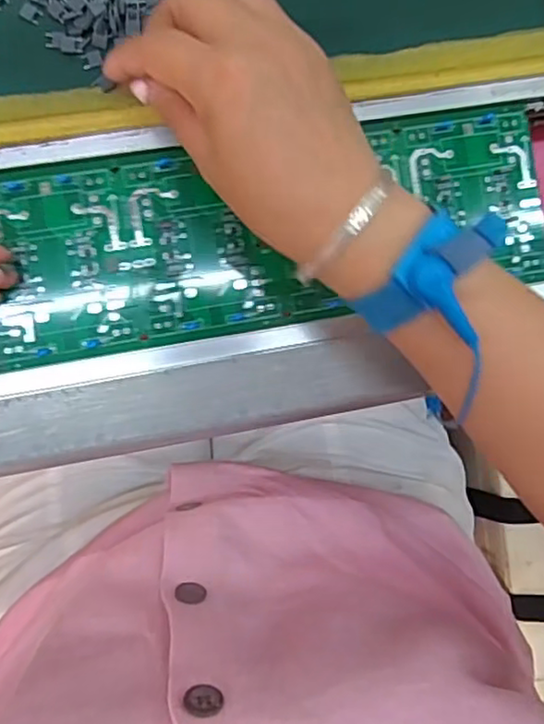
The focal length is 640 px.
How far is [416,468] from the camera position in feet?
1.687

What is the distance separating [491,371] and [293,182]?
0.354 ft

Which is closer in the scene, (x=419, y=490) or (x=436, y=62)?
(x=436, y=62)

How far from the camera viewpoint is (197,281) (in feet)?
1.049

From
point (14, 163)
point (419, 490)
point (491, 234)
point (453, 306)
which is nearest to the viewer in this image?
point (453, 306)

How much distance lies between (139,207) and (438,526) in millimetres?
282

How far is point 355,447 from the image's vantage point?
19.29 inches

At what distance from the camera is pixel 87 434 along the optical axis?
0.305m

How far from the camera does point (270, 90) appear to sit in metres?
0.227

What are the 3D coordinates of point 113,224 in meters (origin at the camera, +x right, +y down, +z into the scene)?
(-0.078, -0.068, 0.310)

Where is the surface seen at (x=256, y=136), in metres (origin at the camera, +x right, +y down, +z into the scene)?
(-0.006, -0.082, 0.228)

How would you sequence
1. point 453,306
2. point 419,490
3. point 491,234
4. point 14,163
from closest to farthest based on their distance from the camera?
point 453,306, point 14,163, point 491,234, point 419,490

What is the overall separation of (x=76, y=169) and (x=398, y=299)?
0.559 feet

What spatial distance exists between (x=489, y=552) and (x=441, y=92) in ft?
1.463

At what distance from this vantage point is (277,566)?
1.131ft

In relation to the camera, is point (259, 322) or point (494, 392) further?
point (259, 322)

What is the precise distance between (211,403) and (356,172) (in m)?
0.131

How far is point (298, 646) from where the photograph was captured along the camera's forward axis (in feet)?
0.892

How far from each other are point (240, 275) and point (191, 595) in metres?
0.156

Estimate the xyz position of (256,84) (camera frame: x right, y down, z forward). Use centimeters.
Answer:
(-0.6, -10.0, 22.5)

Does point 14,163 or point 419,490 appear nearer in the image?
point 14,163

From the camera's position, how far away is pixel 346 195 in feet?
0.786

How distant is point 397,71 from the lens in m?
0.319
